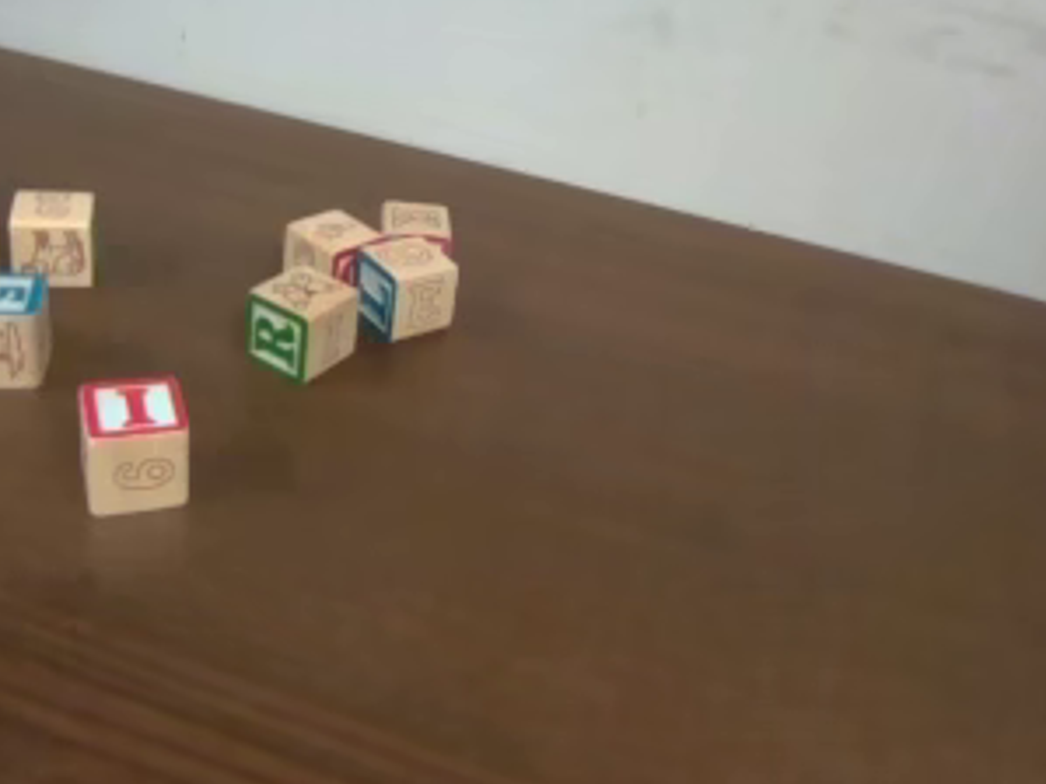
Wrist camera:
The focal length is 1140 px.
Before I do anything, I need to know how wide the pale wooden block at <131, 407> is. About 3.0 centimetres.
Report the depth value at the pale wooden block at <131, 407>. I'd estimate 34.9 centimetres.
